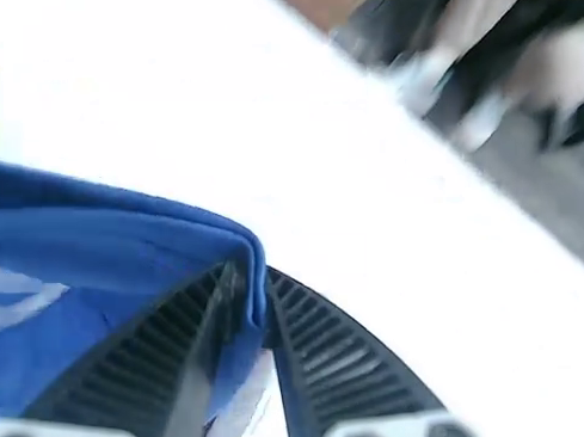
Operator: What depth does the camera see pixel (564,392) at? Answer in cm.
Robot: 44.1
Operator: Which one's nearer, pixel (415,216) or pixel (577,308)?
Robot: pixel (415,216)
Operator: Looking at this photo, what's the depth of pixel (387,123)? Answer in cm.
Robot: 42.2
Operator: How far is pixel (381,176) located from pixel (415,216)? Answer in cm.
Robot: 4.0
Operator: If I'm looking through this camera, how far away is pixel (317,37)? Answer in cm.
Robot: 41.0
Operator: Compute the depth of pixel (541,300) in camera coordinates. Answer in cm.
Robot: 45.5
